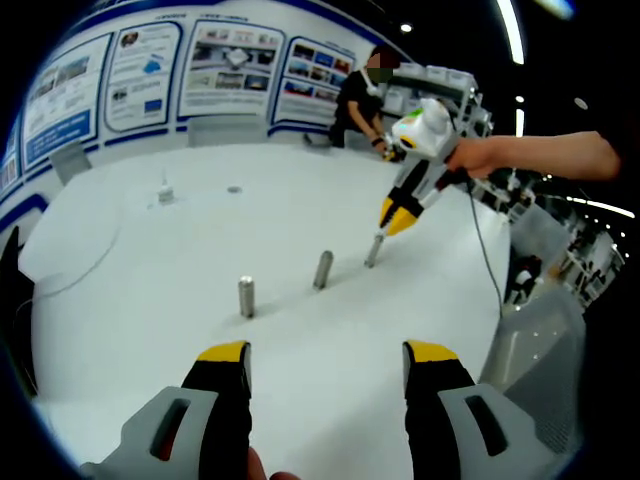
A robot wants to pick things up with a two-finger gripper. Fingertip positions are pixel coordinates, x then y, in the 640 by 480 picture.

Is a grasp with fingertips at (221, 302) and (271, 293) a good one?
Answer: Yes

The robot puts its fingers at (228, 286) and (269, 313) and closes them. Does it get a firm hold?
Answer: Yes

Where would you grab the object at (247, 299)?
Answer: [[231, 307], [262, 293]]

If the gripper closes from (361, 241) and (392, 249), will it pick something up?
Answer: Yes

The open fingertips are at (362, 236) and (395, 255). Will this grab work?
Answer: Yes

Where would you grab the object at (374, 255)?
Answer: [[359, 242], [392, 248]]

